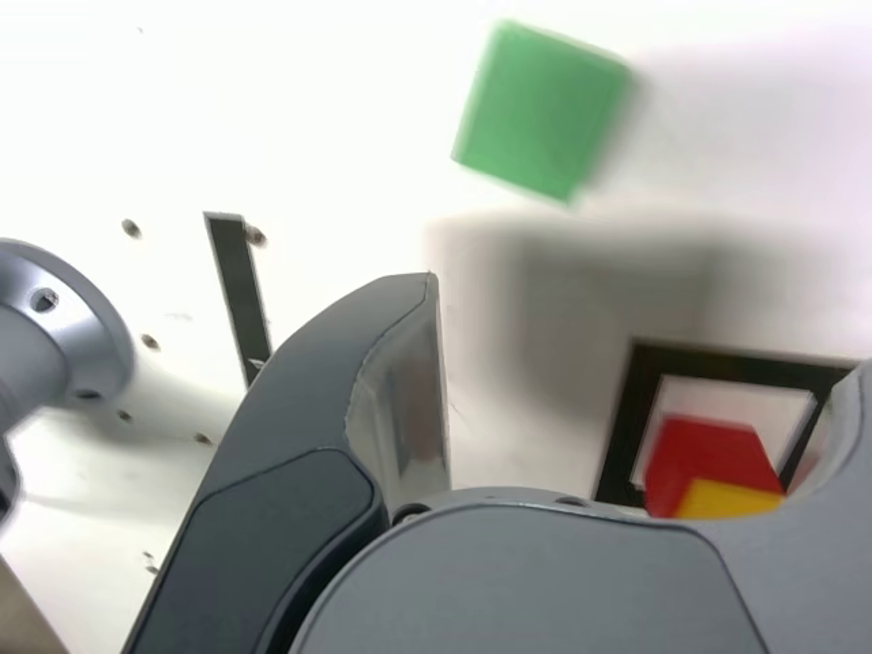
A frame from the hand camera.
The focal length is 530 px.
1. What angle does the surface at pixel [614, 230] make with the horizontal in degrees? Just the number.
0
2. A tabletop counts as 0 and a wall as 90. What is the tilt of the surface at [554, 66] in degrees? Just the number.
5
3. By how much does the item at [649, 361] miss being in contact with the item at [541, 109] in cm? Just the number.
8.7
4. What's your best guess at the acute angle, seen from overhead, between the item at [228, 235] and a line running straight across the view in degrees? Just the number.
89
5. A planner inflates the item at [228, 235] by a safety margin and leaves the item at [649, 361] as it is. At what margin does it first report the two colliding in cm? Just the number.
17.2
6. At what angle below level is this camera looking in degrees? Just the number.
56
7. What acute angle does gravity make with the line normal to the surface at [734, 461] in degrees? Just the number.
90
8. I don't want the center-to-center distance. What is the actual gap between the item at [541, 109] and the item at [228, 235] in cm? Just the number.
11.3
